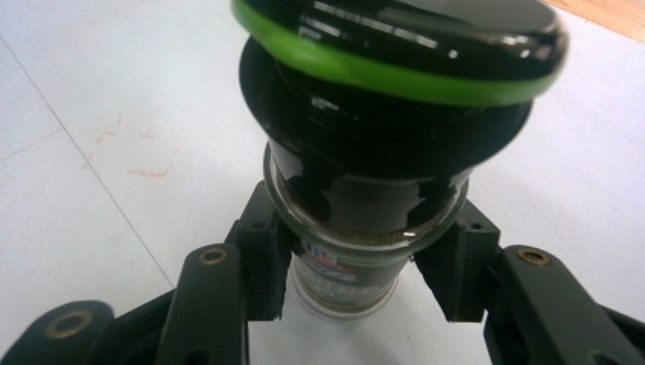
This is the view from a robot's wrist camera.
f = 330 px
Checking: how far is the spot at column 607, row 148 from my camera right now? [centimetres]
16.7 centimetres
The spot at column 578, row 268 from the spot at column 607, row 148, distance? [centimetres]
7.3 centimetres
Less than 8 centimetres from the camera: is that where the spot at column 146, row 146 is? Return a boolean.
false
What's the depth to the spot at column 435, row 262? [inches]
3.3 inches
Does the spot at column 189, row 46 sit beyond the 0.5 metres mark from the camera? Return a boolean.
false
